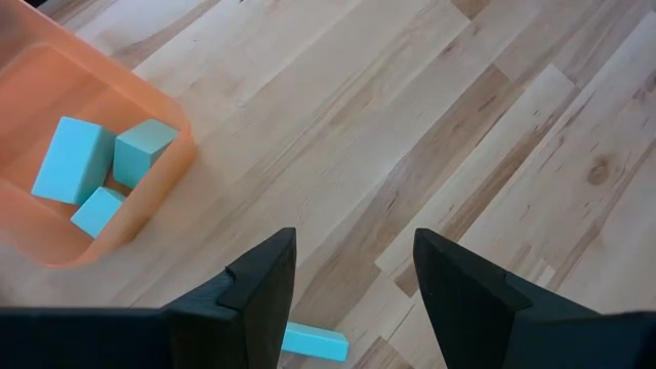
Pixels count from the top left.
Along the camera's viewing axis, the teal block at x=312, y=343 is 24.3 cm out.
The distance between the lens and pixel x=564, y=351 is 5.0 cm.
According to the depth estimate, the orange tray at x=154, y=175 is 22.5 cm from the camera.
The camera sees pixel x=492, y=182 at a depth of 31.3 cm.
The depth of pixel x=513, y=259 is 30.4 cm.
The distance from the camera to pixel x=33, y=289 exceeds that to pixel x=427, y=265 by 15.7 cm.
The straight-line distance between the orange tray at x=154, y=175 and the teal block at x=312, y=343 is 16.3 cm.
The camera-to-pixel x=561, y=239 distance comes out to 31.3 cm.
